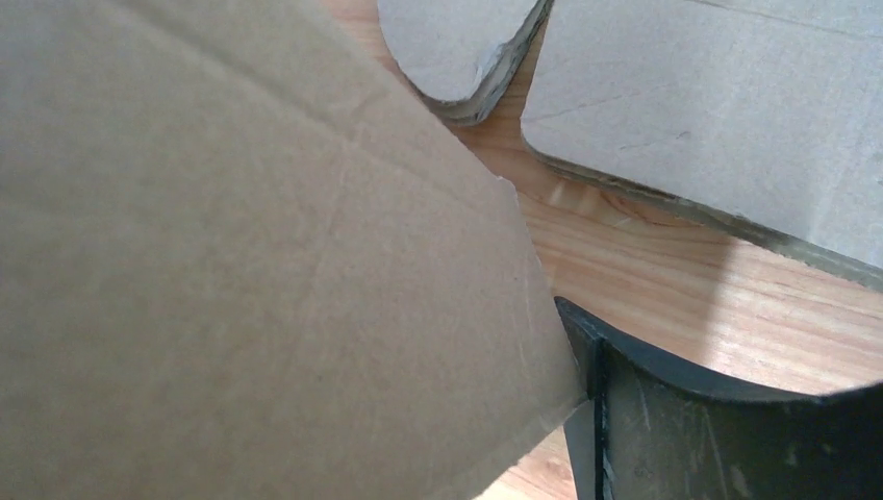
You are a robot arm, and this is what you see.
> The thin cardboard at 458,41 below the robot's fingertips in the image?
No.
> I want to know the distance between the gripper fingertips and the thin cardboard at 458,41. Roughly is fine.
3 in.
